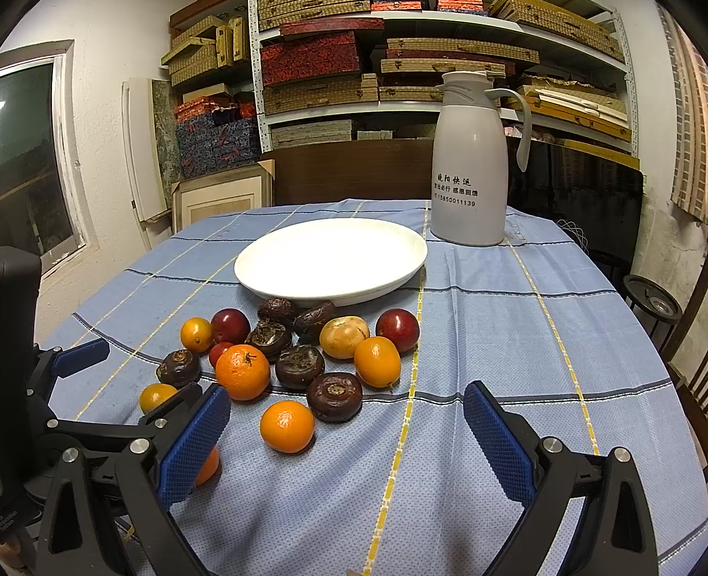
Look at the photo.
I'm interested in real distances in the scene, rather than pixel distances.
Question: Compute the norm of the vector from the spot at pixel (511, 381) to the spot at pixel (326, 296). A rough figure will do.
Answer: Around 0.19 m, point to point.

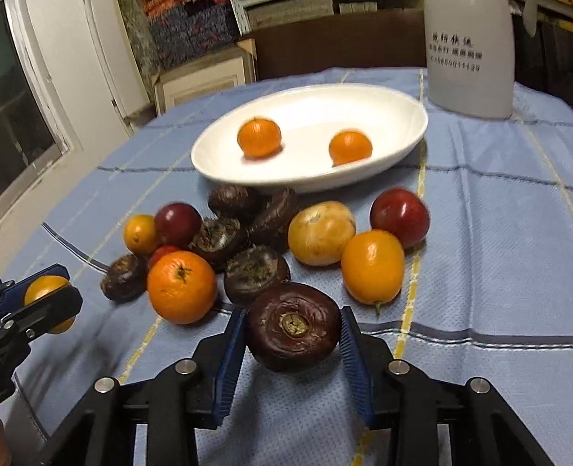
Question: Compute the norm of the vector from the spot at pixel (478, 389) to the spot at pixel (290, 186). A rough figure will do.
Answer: Around 0.17 m, point to point.

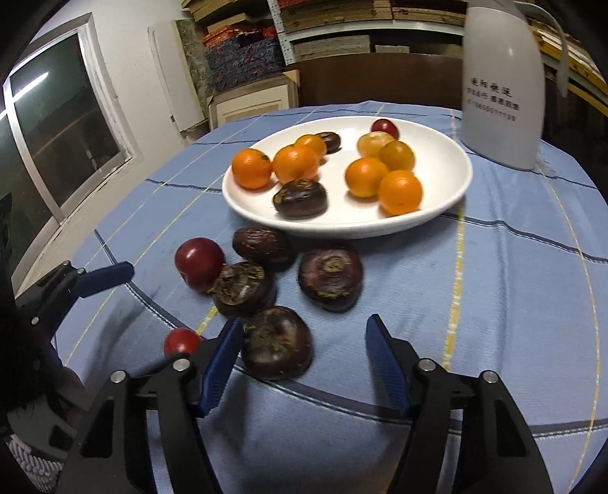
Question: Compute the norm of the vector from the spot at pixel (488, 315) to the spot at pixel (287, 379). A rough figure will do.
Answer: Around 0.13 m, point to point.

